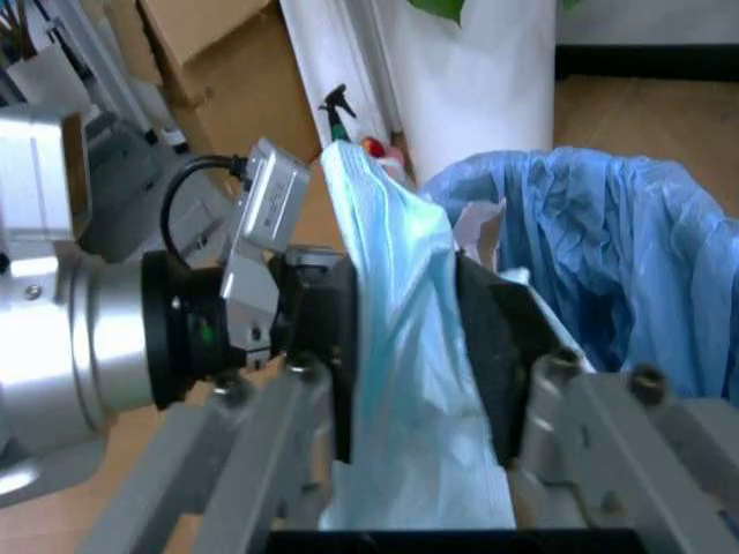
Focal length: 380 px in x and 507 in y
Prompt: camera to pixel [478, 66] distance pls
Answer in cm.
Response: 70.7 centimeters

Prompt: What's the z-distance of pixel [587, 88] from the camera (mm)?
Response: 1005 millimeters

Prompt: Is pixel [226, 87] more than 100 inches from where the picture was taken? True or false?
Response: false

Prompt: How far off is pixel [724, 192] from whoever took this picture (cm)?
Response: 67.6 centimeters

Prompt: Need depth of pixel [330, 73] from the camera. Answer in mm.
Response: 1024 millimeters

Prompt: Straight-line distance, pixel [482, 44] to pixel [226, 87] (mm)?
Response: 738 millimeters

